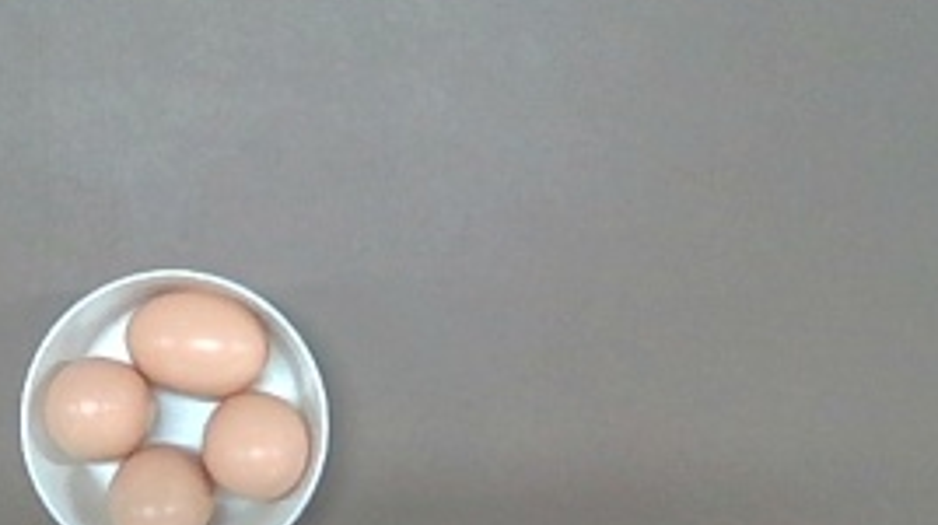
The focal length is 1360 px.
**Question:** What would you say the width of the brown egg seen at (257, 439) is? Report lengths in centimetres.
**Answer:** 4.1 cm.

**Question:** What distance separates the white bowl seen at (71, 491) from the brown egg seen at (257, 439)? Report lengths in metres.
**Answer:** 0.080 m.

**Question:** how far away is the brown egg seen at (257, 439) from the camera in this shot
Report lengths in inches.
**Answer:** 20.5 in.

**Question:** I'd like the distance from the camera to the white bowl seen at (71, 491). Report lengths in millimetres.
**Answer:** 539 mm.

